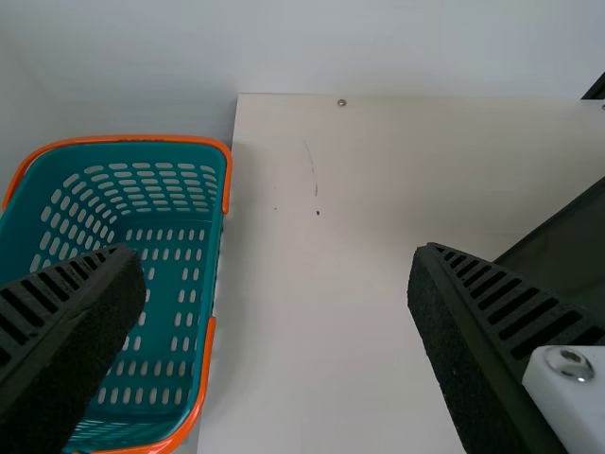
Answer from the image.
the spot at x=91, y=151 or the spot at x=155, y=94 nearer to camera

The spot at x=91, y=151.

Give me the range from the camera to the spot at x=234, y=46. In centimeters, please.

52.5 cm.

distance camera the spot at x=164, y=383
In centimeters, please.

52.7 cm.

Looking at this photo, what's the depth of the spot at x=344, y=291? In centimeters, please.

44.9 cm.

